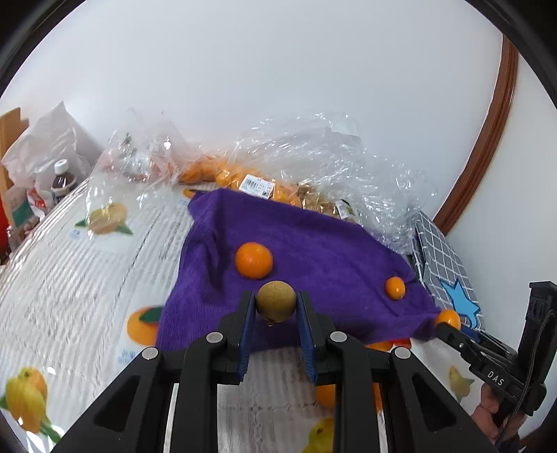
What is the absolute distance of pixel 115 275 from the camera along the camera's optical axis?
166 mm

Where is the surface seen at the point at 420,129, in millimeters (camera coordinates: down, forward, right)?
(-299, 415, 387)

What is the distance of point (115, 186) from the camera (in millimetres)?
227

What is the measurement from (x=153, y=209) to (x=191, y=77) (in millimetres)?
292

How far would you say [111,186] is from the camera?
22.1 centimetres

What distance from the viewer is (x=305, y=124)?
40.0 centimetres

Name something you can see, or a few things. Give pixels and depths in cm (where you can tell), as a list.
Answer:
- small round brown fruit [276, 300]: 11.3 cm
- larger [253, 260]: 21.7 cm
- smaller [395, 288]: 27.5 cm
- fruit-print tablecloth [70, 261]
- bottle [63, 179]
- purple towel [324, 254]: 31.6 cm

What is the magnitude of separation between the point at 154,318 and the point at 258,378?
100 millimetres

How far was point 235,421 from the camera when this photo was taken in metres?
0.112

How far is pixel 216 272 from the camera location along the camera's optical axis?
20.3 cm

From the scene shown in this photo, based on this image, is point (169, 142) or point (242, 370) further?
point (169, 142)

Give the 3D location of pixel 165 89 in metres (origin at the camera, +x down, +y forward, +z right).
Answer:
(-0.319, 0.319, -0.229)

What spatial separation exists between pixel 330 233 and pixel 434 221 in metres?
0.543

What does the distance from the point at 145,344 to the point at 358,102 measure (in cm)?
54.7

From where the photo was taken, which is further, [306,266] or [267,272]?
[306,266]

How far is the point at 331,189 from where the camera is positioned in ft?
1.349

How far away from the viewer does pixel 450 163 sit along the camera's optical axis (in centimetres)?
47.7

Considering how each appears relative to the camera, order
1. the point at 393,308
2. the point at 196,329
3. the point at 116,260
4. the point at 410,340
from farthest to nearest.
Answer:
the point at 393,308 → the point at 410,340 → the point at 116,260 → the point at 196,329
